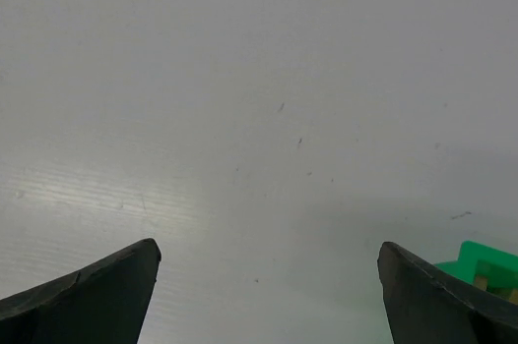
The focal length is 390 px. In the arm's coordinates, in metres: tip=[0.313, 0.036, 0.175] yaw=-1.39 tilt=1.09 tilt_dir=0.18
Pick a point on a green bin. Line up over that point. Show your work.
Green bin: pixel (509, 267)
Going straight down, the gripper lands at: (276, 268)
Error right in the picture ≈ 0.145 m
Error up in the picture ≈ -0.002 m
Picture right, in the arm's axes = (cos(yaw), sin(yaw)) = (cos(-1.39), sin(-1.39)) = (0.180, -0.984)
Picture up, in the arm's axes = (-sin(yaw), cos(yaw)) = (0.984, 0.180)
Move = error right * picture right + error up * picture up = 0.145 * (0.180, -0.984) + (-0.002) * (0.984, 0.180) = (0.024, -0.143) m
Target = tip + move = (0.313, 0.036) + (0.024, -0.143) = (0.337, -0.107) m
Distance to move = sqrt(0.024^2 + (-0.143)^2) = 0.145 m
Lined up before moving (within 0.02 m)? 0.145 >= 0.02, so no
